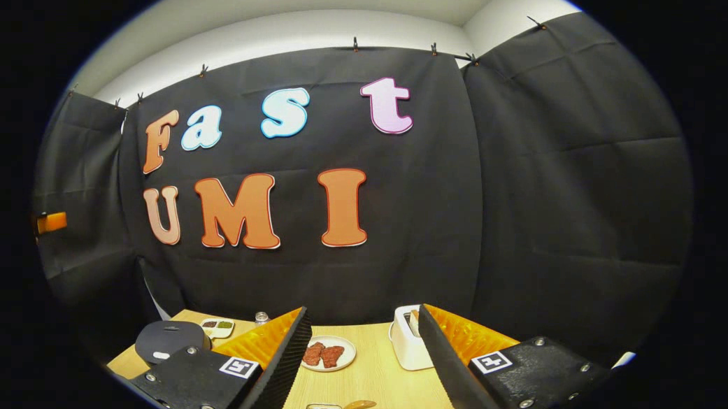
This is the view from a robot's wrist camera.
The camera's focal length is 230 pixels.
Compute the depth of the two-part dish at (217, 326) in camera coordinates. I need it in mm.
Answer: 660 mm, roughly.
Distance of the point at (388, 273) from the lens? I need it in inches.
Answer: The point at (388, 273) sits about 32.6 in away.
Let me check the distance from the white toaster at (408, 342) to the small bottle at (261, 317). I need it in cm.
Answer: 44.5 cm or so.
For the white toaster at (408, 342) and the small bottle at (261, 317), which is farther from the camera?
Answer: The small bottle is deeper.
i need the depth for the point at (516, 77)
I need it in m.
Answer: About 0.567 m from the camera.
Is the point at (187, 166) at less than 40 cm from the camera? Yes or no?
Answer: no
